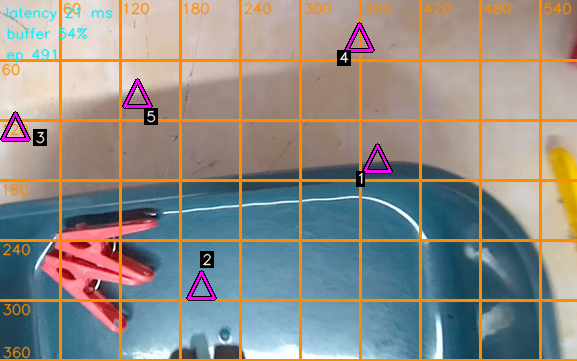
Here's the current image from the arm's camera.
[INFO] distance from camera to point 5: 21.1 cm.
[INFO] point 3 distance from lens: 20.8 cm.
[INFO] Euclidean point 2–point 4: 14.6 cm.
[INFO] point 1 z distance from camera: 22.0 cm.
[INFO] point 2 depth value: 21.9 cm.
